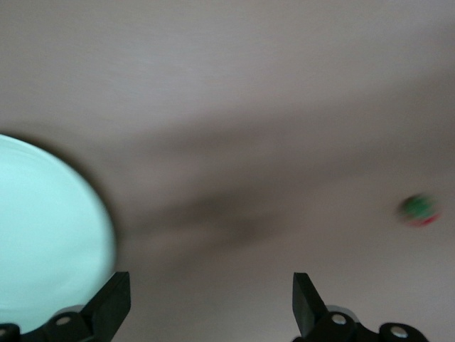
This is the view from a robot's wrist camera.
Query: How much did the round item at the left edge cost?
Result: can't tell from the photo
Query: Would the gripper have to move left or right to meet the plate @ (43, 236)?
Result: left
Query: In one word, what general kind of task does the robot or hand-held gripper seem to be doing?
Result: reaching
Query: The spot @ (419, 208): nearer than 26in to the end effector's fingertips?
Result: Yes
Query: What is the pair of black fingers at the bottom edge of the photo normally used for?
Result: gripping and picking up objects
